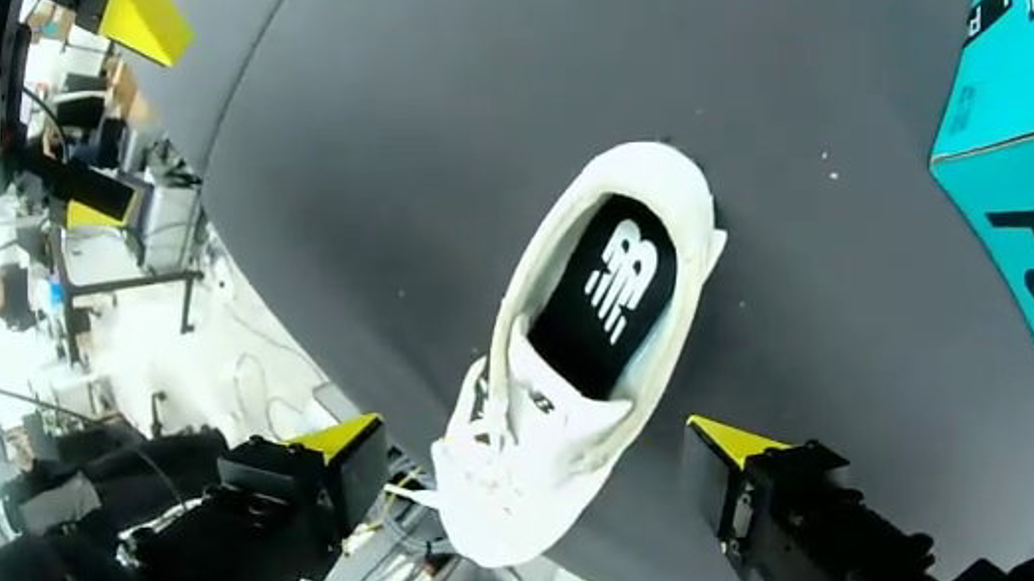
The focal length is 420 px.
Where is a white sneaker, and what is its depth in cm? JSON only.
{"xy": [598, 309], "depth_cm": 21.5}
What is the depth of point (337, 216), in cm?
30.8
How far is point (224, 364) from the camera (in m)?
1.504
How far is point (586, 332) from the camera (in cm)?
21.8
